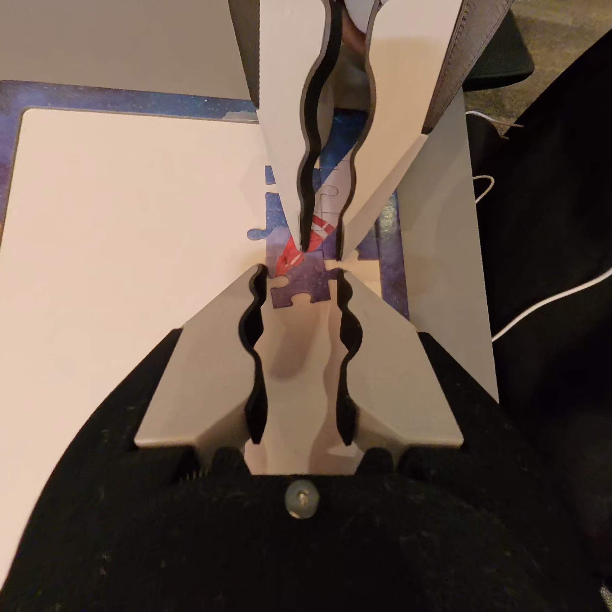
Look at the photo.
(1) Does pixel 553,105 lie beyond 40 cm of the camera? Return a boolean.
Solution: False
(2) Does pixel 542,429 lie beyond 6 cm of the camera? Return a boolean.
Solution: True
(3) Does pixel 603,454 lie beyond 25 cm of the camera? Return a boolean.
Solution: False
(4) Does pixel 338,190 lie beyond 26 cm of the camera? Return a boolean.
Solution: False
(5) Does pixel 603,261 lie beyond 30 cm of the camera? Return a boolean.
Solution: False
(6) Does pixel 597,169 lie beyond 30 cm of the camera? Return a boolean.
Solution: False
